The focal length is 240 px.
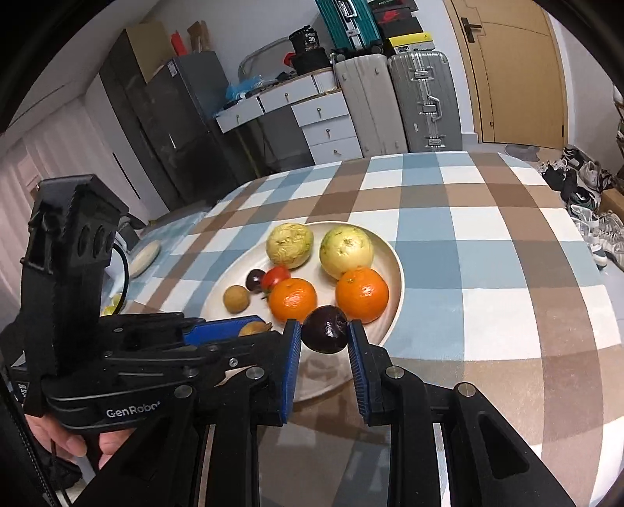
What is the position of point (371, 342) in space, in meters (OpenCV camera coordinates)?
(0.036, 0.053, 0.169)

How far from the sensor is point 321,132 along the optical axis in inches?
53.95

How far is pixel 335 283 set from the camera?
8.97 inches

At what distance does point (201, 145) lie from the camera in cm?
162.1

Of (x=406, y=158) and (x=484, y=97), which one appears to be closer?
(x=406, y=158)

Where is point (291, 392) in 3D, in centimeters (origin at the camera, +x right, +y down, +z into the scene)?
(-1.2, 4.8, 8.4)

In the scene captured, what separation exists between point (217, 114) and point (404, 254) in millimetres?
1862

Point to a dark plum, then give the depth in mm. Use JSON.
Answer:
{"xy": [325, 330], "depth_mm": 120}

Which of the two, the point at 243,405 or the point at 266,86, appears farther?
the point at 266,86

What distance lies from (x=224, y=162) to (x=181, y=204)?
1039mm

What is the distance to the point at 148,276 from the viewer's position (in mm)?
617

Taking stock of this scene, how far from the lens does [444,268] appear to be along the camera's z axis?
0.203m

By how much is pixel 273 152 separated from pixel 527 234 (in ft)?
7.331

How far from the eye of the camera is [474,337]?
14.8cm

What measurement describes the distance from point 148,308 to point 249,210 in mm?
262

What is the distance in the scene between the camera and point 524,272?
6.47 inches

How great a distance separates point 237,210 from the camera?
0.457 meters

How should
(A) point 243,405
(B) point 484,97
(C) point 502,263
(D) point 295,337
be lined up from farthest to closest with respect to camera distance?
(B) point 484,97 > (C) point 502,263 > (D) point 295,337 > (A) point 243,405
